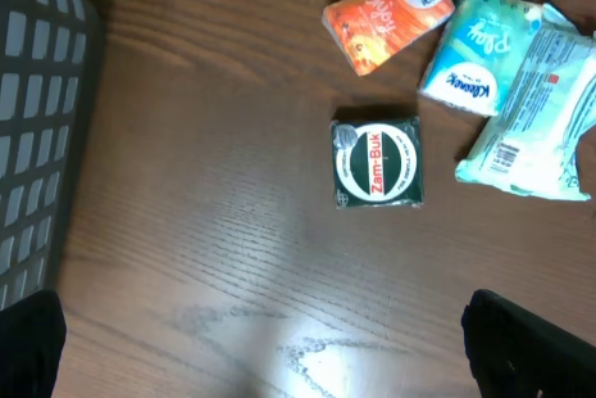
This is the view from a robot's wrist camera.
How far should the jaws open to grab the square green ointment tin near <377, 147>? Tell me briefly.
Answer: Around 6.0 cm, I'd say.
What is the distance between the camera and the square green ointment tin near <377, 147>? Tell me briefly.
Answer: 29.3 cm or so.
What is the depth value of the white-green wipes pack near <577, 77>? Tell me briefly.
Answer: The camera is 25.3 cm from the white-green wipes pack near <577, 77>.
